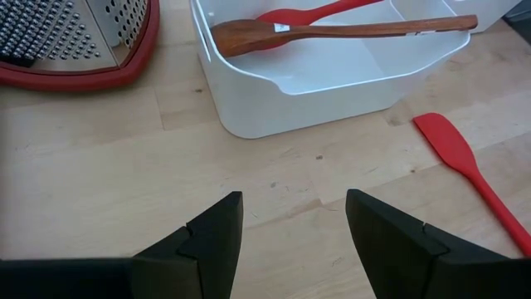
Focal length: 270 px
fingertips → the brown spoon at (332,32): 16.7 centimetres
distance camera to the red spoon at (290,14): 24.2 centimetres
Wrist camera up/down from the gripper axis toward the red spoon at (290,14): Up
